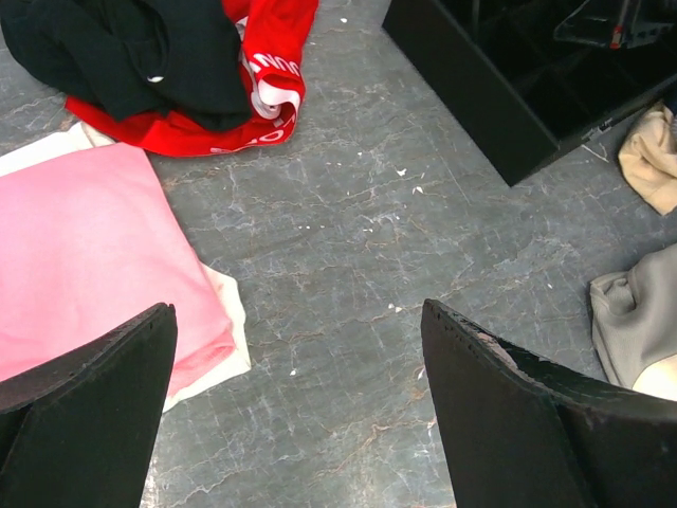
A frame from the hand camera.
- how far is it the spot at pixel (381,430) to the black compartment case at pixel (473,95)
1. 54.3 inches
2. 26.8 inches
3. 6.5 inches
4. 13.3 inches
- 4
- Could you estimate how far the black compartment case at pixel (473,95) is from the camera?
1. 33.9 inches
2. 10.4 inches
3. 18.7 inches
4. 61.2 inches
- 3
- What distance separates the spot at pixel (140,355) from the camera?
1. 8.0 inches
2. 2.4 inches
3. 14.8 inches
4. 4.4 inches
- 4
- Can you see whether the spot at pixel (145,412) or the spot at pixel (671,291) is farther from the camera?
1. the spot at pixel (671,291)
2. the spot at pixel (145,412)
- 1
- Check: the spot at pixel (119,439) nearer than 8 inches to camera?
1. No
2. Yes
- 2
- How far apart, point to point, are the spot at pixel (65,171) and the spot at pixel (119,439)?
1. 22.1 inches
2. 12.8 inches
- 2
